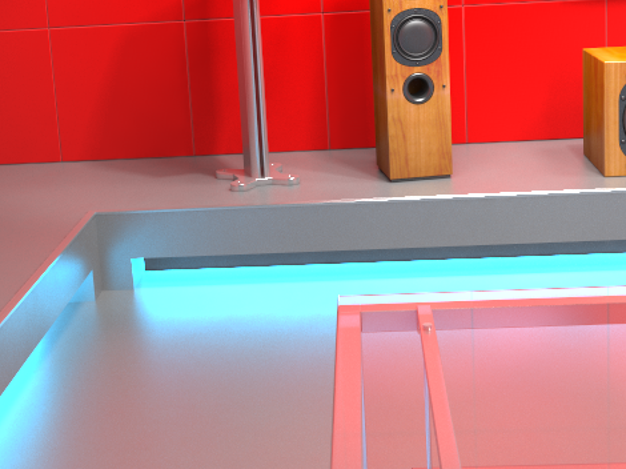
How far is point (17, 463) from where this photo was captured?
8.34 ft

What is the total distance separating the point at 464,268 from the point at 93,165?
1436 millimetres

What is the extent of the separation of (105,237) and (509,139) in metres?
1.55

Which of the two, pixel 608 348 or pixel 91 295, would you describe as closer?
pixel 608 348

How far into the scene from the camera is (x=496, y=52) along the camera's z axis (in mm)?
4205

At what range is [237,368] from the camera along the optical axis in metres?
3.00

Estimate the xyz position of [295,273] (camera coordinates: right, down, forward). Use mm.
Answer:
(-57, 122, 3732)

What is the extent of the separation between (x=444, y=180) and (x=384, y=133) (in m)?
0.24

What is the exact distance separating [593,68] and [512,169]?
0.41 m

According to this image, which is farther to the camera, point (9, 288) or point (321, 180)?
point (321, 180)

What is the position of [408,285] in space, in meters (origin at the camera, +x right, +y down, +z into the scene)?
(0.28, 0.15, 3.56)

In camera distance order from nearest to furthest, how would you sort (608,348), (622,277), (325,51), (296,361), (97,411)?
1. (608,348)
2. (97,411)
3. (296,361)
4. (622,277)
5. (325,51)

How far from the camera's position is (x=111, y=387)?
292cm

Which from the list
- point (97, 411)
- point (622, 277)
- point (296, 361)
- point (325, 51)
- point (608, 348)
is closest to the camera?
point (608, 348)

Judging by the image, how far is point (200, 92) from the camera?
4.28m

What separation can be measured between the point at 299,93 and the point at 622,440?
3387 mm

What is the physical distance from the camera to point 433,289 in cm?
351

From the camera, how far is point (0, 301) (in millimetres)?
2803

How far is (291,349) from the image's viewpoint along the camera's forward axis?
3102 mm

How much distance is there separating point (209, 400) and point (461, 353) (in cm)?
172

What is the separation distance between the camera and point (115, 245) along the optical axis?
3621mm

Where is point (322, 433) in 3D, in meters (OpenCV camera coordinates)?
(0.02, 0.43, 2.61)

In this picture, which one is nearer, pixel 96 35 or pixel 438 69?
pixel 438 69
